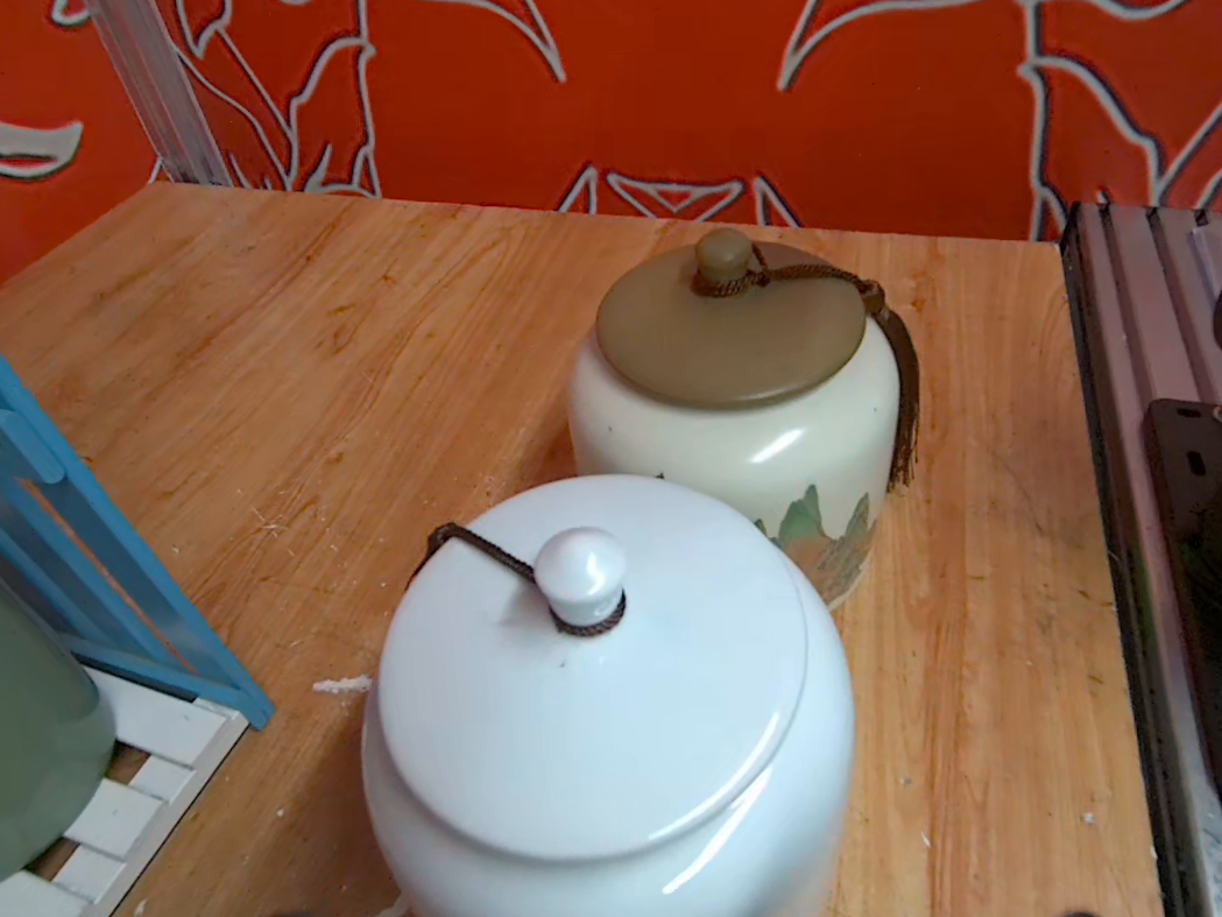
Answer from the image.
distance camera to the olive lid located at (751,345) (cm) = 26.5
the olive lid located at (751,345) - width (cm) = 9.3
